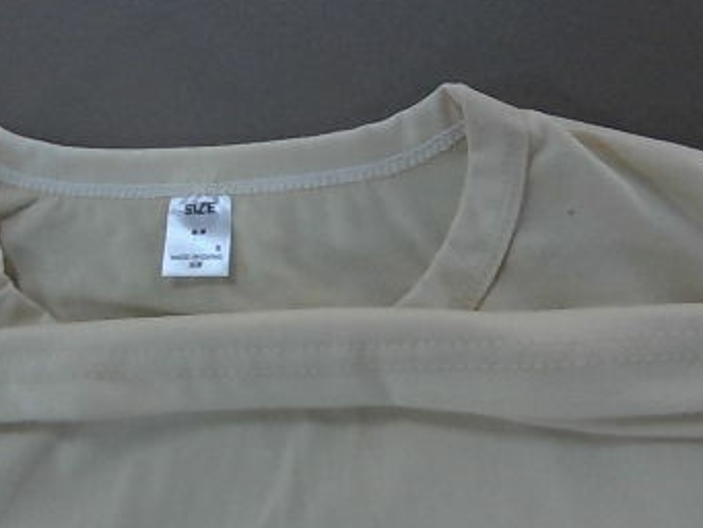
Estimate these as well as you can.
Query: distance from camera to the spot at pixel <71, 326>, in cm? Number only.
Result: 29.9
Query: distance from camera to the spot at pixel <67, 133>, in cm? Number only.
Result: 30.4
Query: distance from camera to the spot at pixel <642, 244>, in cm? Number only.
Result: 27.2
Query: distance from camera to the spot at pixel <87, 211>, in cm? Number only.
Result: 30.1
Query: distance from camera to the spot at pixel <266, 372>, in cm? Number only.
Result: 28.7
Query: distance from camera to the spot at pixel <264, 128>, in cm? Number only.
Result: 29.4
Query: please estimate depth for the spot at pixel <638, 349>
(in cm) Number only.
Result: 25.7
